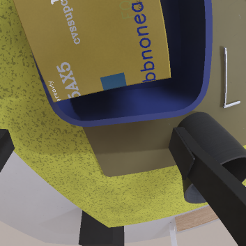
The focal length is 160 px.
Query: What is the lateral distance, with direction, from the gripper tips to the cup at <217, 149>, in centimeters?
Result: 11.4 to the right
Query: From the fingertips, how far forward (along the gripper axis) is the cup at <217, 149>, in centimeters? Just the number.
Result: 1.6
